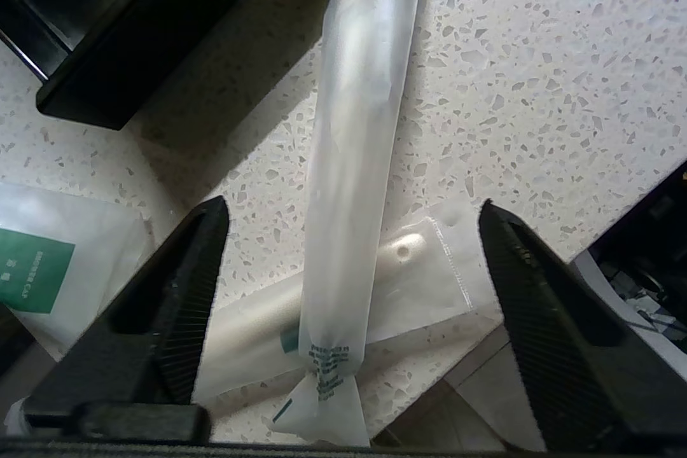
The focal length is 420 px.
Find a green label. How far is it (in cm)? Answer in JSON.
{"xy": [18, 270], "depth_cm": 15.4}
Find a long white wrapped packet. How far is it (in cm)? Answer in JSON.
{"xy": [353, 159], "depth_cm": 14.3}
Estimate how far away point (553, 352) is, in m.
0.084
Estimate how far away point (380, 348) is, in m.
0.172
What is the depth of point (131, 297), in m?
0.083
